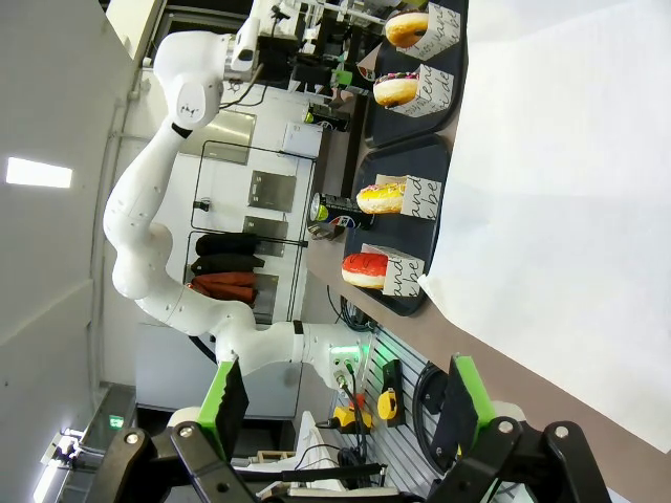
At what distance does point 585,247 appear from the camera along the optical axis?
264mm

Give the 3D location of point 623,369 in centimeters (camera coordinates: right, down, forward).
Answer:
(21.0, 8.1, 21.3)

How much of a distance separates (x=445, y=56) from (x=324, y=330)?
78.9 cm

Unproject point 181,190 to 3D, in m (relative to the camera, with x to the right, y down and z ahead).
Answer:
(-1.744, -0.778, 4.004)

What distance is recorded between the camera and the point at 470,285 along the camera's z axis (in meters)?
0.385

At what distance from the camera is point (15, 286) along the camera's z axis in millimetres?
1829

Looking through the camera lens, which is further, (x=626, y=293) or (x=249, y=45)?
(x=249, y=45)

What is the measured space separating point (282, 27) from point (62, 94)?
96.96 inches

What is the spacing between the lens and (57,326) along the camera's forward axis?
8.141ft

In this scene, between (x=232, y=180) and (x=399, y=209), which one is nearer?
(x=399, y=209)

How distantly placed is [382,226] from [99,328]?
3961mm

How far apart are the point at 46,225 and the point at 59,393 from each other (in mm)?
1444

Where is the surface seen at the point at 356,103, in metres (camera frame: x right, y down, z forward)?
(0.048, -0.361, 0.829)

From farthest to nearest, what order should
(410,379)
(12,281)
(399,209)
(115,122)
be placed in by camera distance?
(115,122), (12,281), (410,379), (399,209)

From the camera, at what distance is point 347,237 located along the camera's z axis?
829 mm

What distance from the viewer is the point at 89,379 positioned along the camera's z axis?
320.1 cm

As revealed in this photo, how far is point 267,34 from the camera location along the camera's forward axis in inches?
21.35

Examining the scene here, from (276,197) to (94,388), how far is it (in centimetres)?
302.7

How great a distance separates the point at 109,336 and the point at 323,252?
12.106ft

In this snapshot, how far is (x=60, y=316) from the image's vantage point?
8.337ft

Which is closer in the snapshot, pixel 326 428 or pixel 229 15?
pixel 326 428

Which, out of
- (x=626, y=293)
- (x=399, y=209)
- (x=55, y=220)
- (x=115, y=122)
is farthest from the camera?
(x=115, y=122)

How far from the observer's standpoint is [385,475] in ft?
2.685
